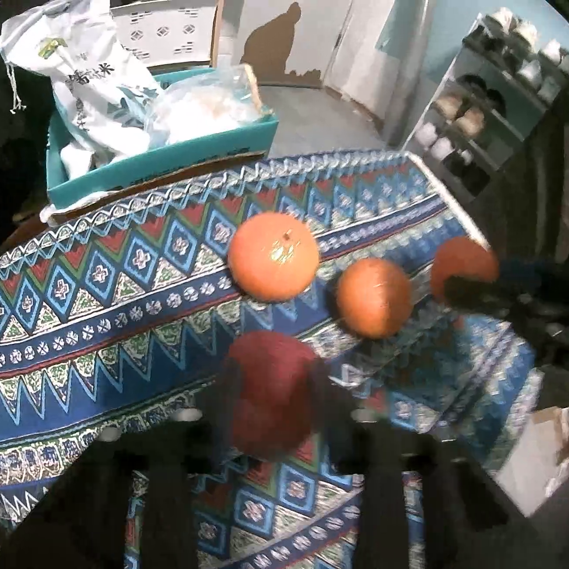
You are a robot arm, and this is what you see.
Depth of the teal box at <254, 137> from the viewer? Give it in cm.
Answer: 35.2
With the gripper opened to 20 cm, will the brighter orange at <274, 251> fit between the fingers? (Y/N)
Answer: Y.
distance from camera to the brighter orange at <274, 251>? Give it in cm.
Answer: 17.2
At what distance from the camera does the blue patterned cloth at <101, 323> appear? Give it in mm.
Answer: 170
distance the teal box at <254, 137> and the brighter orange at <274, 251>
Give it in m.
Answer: 0.277
